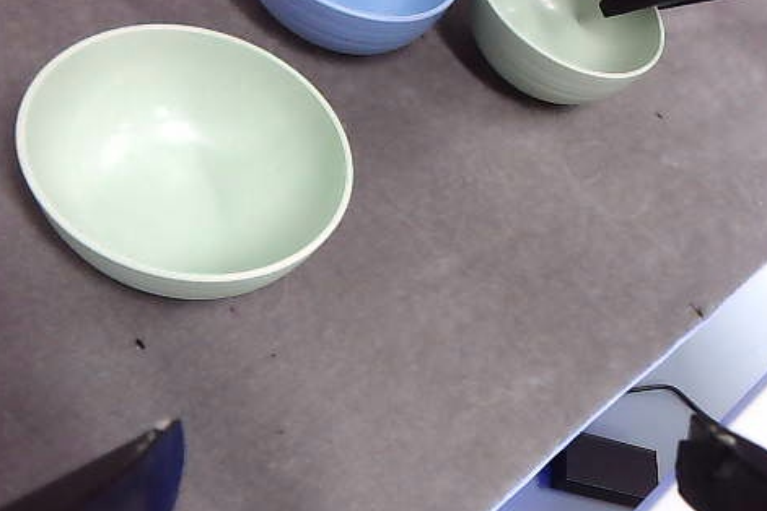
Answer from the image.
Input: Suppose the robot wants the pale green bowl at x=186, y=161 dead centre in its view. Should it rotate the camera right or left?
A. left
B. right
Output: A.
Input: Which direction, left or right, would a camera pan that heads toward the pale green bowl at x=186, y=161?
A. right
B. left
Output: B.
